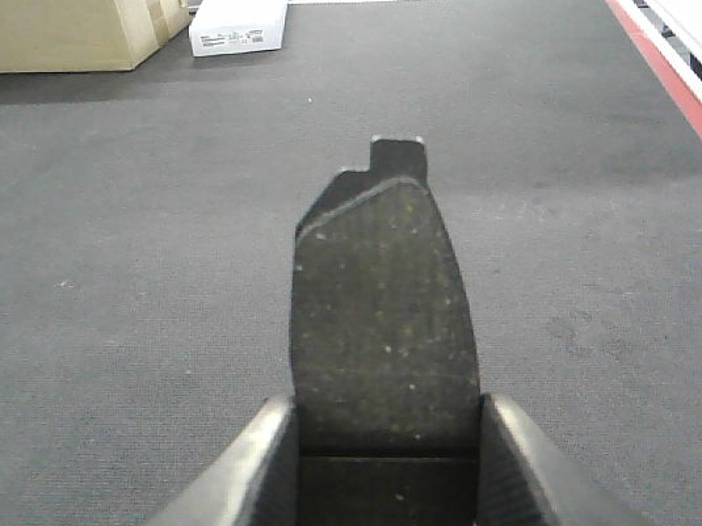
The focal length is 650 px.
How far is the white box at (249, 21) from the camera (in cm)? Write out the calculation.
True size ≈ 14.2 cm
Opposite edges: (193, 21), (284, 21)
Size in the image = 284 - 193 = 91 px
Depth = focal length * true size / size in the image = 650 * 14.2 / 91 = 101.4 cm
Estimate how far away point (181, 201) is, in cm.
67.1
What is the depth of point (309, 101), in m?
0.863
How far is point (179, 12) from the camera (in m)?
1.142
